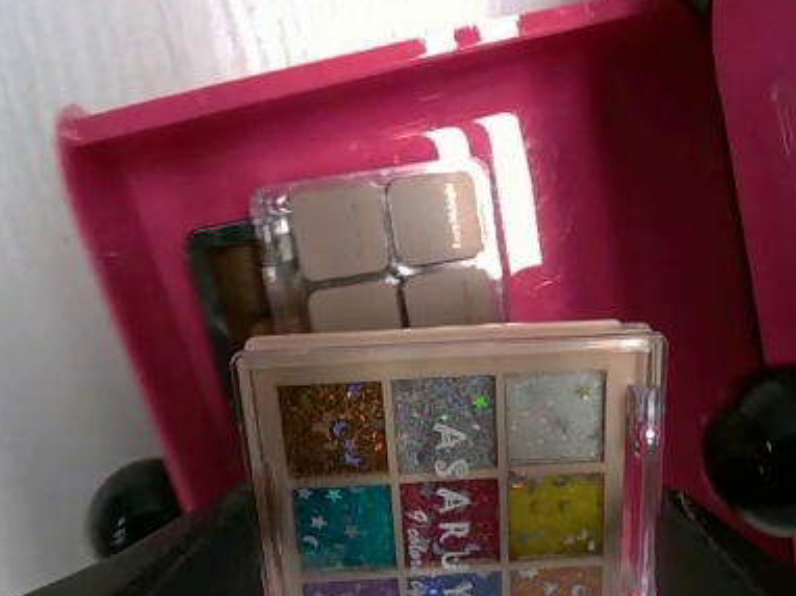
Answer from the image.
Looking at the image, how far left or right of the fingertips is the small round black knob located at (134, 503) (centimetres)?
left 7.2
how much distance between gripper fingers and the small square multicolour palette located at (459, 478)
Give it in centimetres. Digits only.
0.9
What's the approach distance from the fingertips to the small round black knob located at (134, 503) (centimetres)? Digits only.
1.5
